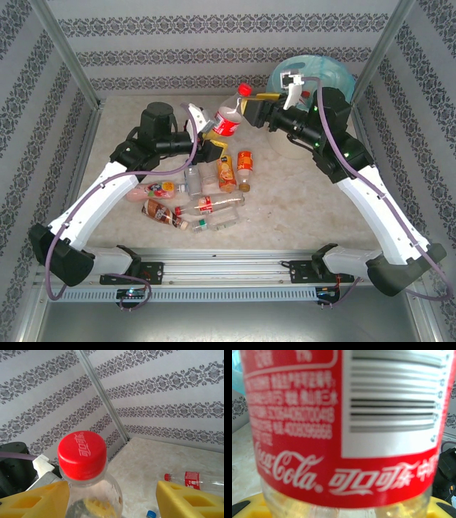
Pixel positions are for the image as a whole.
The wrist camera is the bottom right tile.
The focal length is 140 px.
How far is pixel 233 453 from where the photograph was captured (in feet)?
1.579

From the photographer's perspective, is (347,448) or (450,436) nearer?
(347,448)

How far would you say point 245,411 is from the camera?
23.27 inches

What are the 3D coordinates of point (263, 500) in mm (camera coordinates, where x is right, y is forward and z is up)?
(-38, 65, -31)

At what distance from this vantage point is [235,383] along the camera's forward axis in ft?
0.956

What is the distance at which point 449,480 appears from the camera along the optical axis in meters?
0.407

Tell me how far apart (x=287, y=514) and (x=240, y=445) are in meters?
0.575

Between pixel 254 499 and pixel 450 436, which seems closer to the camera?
pixel 254 499

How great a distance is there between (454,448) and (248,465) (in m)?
0.630

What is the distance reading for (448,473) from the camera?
1.303 ft

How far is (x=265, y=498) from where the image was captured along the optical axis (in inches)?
2.62

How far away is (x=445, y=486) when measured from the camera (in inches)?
17.47

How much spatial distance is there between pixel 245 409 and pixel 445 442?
897 millimetres

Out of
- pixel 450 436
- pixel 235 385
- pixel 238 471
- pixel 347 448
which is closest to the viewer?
pixel 347 448

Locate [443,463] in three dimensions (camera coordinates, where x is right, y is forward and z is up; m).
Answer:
(0.288, 0.411, -0.086)

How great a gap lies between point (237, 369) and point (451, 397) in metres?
0.755

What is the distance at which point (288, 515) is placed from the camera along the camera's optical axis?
2.29 inches

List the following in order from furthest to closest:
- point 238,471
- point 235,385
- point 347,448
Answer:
point 238,471 → point 235,385 → point 347,448

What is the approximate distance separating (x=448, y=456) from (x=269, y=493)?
47.3 centimetres

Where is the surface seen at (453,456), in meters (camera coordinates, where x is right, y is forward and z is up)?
(0.305, 0.394, -0.062)

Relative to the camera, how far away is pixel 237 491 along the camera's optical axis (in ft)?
1.299

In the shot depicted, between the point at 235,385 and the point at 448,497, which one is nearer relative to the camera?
the point at 235,385

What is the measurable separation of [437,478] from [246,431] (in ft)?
2.337
